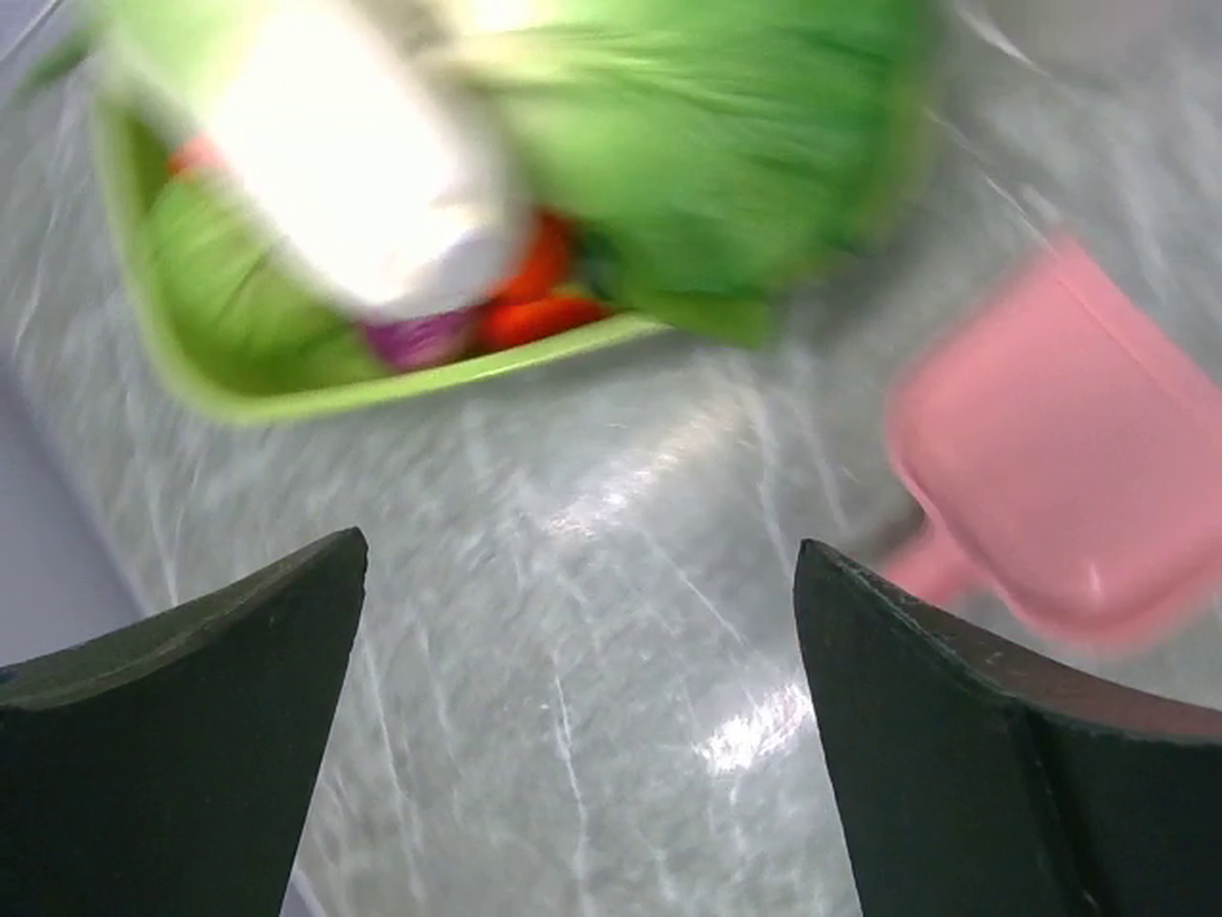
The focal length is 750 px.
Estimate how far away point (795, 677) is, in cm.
35.3
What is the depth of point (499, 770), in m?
0.394
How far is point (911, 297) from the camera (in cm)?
33.8
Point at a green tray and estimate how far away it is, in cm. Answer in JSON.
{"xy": [128, 153], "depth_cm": 35.0}
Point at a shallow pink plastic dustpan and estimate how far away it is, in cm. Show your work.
Pixel: (1054, 434)
Edges: (1054, 247), (1054, 635)
Span in pixels = 635 − 247 = 388 px
Real span ≈ 16.9 cm
Distance = focal length × real span / span in pixels = 750 × 16.9 / 388 = 32.7 cm
